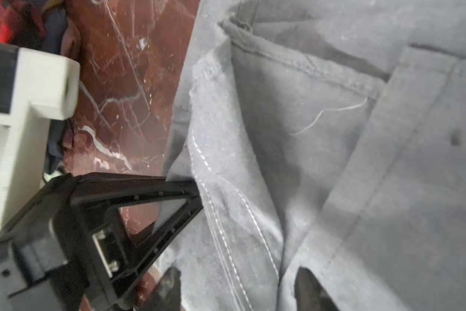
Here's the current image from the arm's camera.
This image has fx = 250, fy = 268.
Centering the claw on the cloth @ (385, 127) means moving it 7 cm to the right and 4 cm up.
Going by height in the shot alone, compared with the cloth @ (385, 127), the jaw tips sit lower.
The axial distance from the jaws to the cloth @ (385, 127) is 4 cm.
